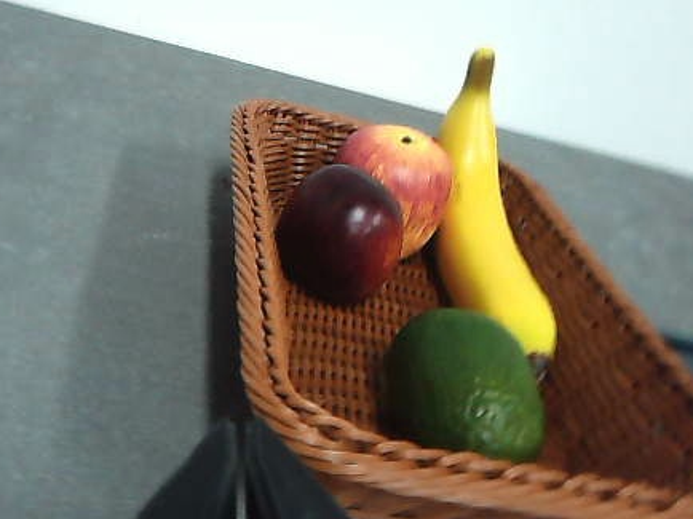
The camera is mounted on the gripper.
Operator: How far must the end effector move forward until its tips are level with the brown wicker basket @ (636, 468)? Give it in cm. Digits only.
Robot: 14.2
Operator: Find the gripper displacement, left-right and up-down in the camera view, that aligns it with the brown wicker basket. Give it in cm. Digits only. Use signs: + is right and down.
Robot: (+15.8, +10.8)
